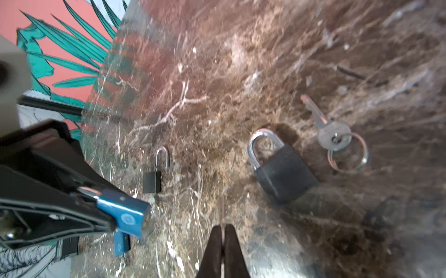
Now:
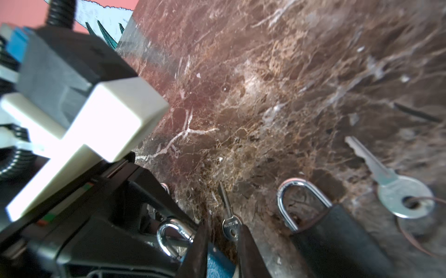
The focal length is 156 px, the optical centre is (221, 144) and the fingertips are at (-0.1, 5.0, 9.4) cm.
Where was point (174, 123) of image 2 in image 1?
[172, 95]
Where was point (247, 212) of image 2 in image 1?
[228, 162]
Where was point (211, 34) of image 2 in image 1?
[206, 10]
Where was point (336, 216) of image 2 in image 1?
[284, 152]
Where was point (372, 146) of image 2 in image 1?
[319, 101]
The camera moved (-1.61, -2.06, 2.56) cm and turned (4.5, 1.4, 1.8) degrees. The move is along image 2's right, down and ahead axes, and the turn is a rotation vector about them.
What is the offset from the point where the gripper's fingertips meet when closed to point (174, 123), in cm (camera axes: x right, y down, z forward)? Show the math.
Same point in image 1: (172, 95)
Lens distortion: small, but non-square pixels can throw off triangulation
Depth ≈ 19.5 cm
Right of the camera ≈ -5.8 cm
Down from the camera ≈ -2.4 cm
Offset = (right, down, depth) - fingertips = (-5.8, -2.4, 19.5) - (-0.1, 5.0, 9.4) = (-5.7, -7.4, 10.1) cm
Is that point where the fingertips would close? no
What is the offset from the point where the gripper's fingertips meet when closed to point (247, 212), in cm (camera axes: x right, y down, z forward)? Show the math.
Same point in image 1: (228, 162)
Lens distortion: small, but non-square pixels can throw off triangulation
Depth ≈ 11.6 cm
Right of the camera ≈ 2.0 cm
Down from the camera ≈ 4.8 cm
Offset = (right, down, depth) - fingertips = (2.0, 4.8, 11.6) - (-0.1, 5.0, 9.4) = (2.1, -0.2, 2.2) cm
Is that point where the fingertips would close? no
